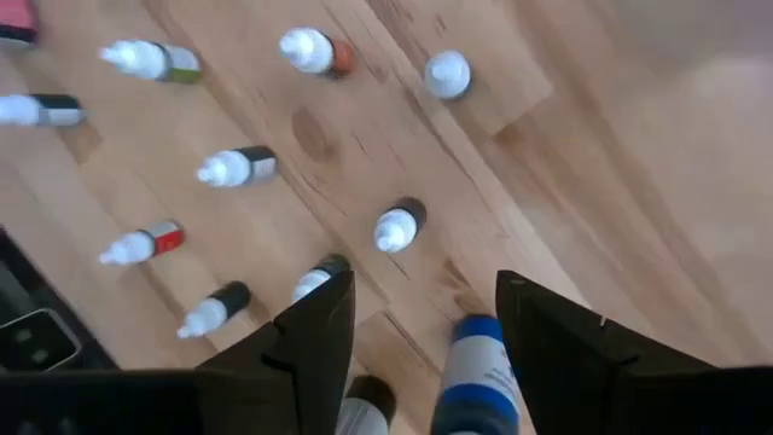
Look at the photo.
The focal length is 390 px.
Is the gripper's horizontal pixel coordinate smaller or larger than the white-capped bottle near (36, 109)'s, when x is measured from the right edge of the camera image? smaller
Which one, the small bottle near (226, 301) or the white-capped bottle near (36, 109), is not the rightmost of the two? the white-capped bottle
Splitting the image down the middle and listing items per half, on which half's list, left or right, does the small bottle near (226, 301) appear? left
